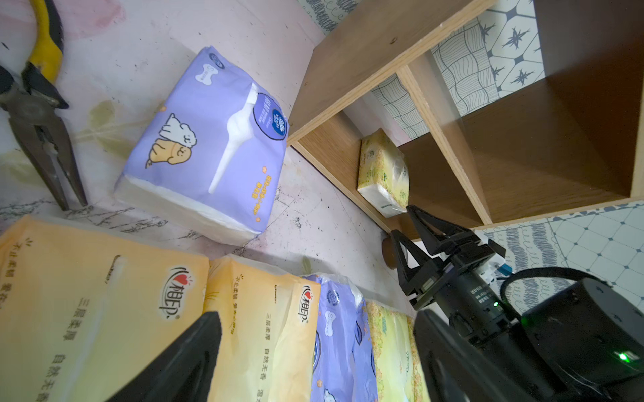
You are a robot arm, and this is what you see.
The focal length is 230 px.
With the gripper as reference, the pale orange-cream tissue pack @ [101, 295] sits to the left.
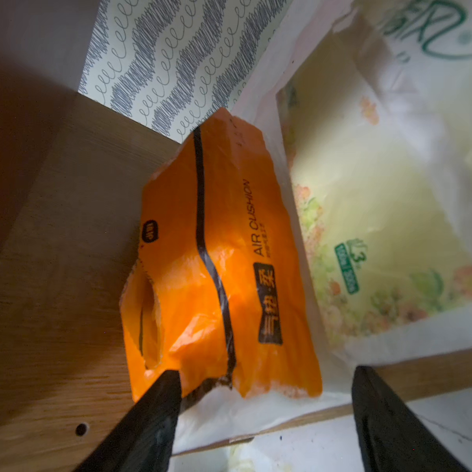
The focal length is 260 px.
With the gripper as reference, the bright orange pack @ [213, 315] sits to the left.
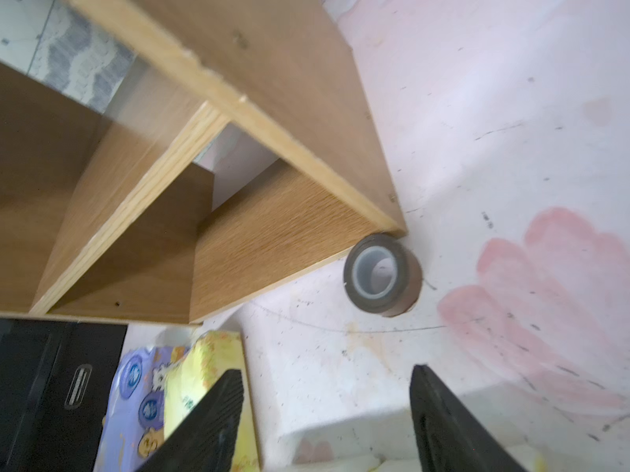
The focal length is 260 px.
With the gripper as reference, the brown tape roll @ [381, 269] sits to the right.
